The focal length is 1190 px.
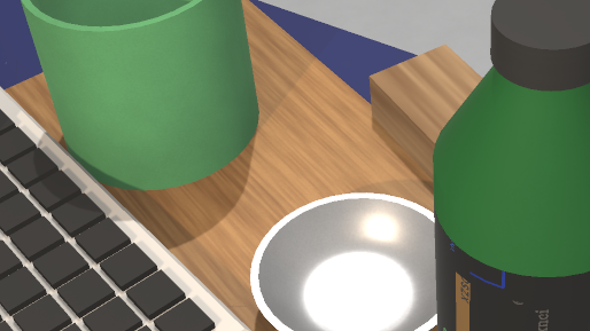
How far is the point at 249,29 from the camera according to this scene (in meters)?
0.580

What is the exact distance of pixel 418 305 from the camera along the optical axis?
437 mm

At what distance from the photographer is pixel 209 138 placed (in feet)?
1.623

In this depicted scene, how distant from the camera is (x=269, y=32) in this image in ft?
1.890

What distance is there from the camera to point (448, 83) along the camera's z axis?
19.70 inches

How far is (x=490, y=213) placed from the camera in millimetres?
315
